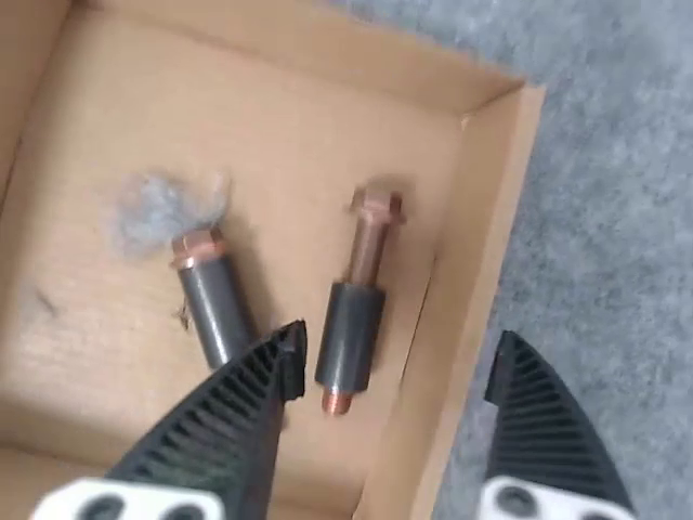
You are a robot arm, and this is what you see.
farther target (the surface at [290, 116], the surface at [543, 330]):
the surface at [543, 330]
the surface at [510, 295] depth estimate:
24.0 centimetres
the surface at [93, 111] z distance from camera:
19.5 centimetres
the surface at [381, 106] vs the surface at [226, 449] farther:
the surface at [381, 106]
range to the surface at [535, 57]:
23.8 centimetres
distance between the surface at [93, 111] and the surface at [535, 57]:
20.0 centimetres
